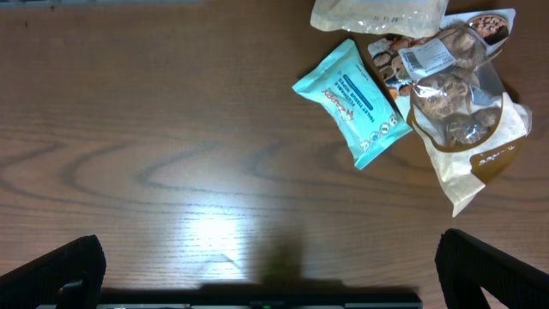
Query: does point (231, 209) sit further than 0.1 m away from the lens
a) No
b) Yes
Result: b) Yes
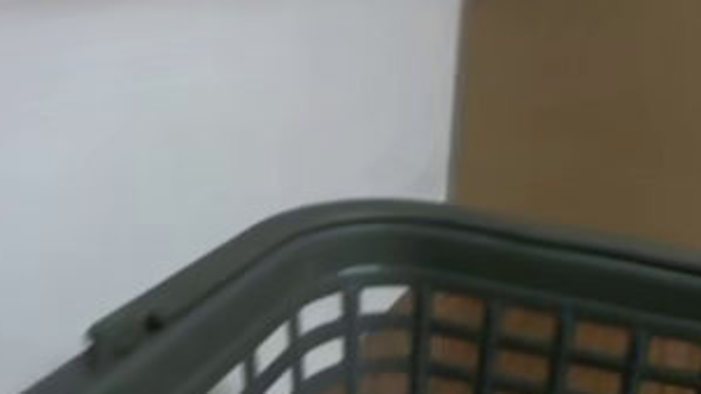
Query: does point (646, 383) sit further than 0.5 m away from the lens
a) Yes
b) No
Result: b) No
